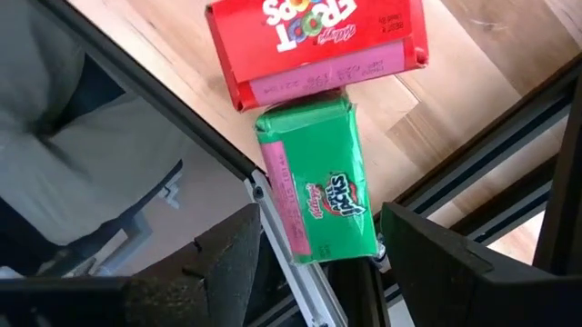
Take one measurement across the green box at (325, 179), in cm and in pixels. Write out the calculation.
Real span ≈ 4.1 cm
Endpoints: (272, 190), (364, 172)
Span in the image = √((364 − 272)² + (190 − 172)²) = 94 px
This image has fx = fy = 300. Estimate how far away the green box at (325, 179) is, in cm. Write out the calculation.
Distance = focal length × real span / span in the image = 300 × 4.1 / 94 = 13.1 cm
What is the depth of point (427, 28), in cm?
20.1
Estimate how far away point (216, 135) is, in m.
0.249
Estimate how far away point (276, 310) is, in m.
0.290
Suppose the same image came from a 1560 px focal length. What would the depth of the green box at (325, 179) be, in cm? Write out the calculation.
Distance = focal length × real span / span in the image = 1560 × 4.1 / 94 = 68.0 cm
